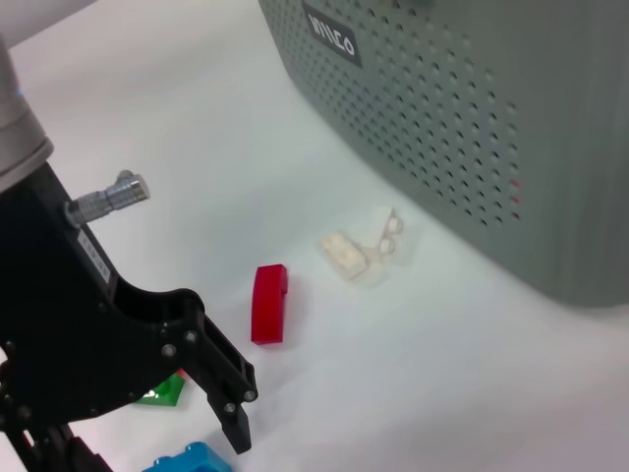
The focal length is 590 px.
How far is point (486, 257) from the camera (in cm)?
31.9
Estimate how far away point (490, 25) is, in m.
0.19
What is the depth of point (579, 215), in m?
0.22
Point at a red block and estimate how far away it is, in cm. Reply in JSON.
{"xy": [271, 277], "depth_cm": 33.4}
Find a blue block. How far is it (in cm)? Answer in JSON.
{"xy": [200, 457], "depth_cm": 26.3}
